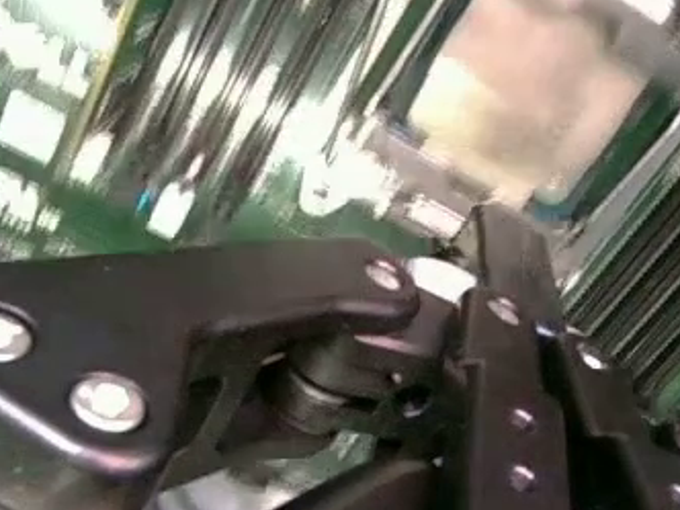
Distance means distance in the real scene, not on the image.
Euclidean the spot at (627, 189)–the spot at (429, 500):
5.3 inches.
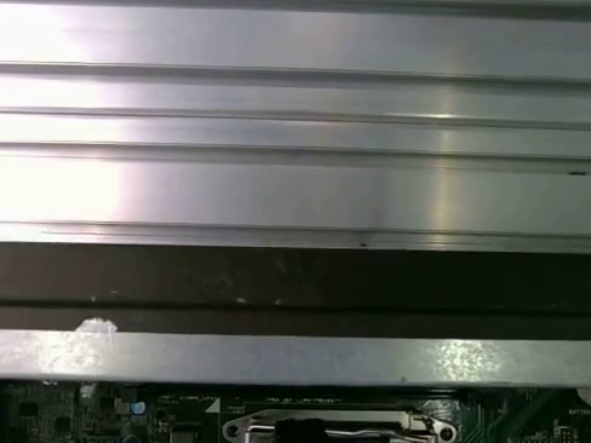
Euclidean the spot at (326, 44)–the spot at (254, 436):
7.5 inches.
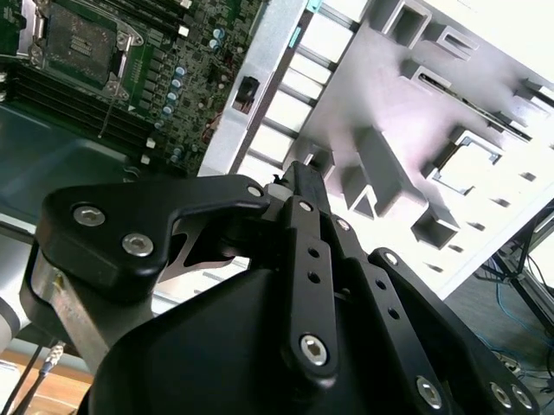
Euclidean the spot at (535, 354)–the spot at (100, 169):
90.7 inches.
